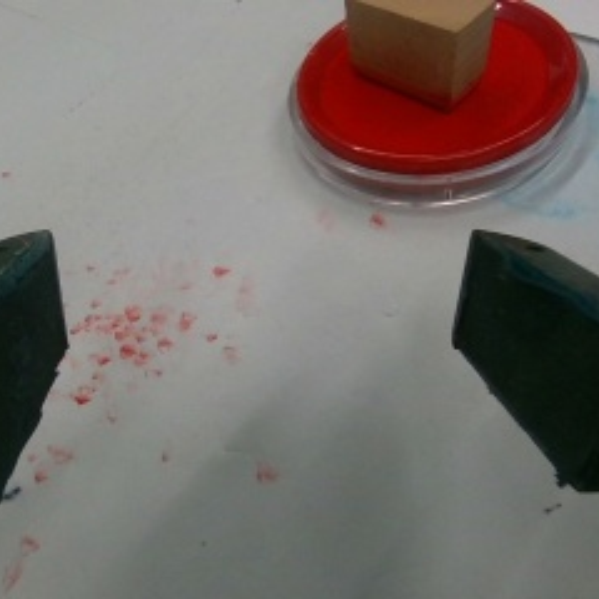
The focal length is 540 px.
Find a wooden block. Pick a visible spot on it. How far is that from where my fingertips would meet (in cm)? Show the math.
Where the fingertips would meet: at (256, 276), depth ≈ 10.8 cm
Wooden block: at (418, 38), depth ≈ 13.4 cm
Ahead = object depth - fingertip depth = 13.4 - 10.8 = 2.6 cm
Right of the fingertips ≈ 4.2 cm
Down from the fingertips ≈ -6.0 cm
Total distance = √(ahead² + right² + down²) = √(2.6² + 4.2² + (-6.0)²) = 7.8 cm
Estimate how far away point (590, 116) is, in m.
0.15
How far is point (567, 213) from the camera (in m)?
0.14
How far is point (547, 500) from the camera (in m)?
0.10
